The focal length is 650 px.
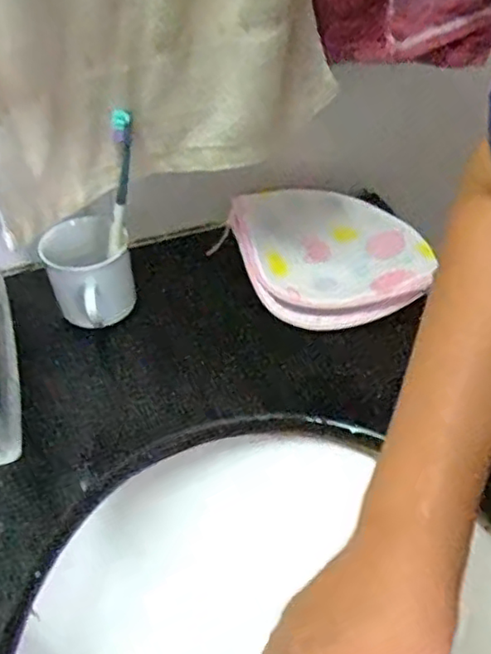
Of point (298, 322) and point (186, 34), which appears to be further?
point (298, 322)

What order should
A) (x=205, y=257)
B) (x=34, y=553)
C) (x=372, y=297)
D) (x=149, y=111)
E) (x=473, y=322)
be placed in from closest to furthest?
(x=473, y=322), (x=34, y=553), (x=149, y=111), (x=372, y=297), (x=205, y=257)

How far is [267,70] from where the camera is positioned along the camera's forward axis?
18.04 inches

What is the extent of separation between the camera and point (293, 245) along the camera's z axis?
62.9cm

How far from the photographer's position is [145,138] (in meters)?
0.515

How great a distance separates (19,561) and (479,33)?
0.503 m

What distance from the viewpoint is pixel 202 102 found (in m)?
0.494

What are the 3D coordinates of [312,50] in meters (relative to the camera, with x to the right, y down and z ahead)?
(0.047, -0.196, 0.473)

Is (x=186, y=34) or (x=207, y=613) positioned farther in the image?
(x=207, y=613)

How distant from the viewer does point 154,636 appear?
0.525 metres

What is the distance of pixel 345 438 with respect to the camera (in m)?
0.518

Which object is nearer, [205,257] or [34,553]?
[34,553]

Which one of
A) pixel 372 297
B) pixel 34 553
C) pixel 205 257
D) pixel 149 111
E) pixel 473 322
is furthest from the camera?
pixel 205 257

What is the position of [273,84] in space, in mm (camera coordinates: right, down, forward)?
(20, -173, 472)

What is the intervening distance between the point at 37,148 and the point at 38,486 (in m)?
0.249

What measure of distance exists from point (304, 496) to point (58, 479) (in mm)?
222

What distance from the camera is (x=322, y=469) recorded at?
591 millimetres

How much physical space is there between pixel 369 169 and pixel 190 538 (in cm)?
47.9

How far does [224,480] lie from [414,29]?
39.0 centimetres

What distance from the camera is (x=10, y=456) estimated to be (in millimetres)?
492

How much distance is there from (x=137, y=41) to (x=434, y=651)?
0.415 m

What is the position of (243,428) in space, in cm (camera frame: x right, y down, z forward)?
(-0.2, 8.3, 52.8)

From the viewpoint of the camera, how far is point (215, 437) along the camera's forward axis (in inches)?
20.65
